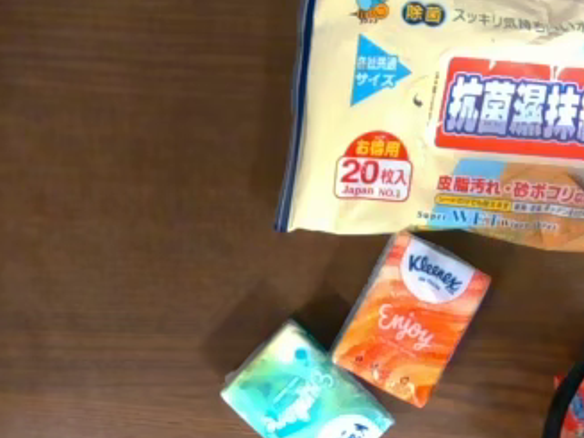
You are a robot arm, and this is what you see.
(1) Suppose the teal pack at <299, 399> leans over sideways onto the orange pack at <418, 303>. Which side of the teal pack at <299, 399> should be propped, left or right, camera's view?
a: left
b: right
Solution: b
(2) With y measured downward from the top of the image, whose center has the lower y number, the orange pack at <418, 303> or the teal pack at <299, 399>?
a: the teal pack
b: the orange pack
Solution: b
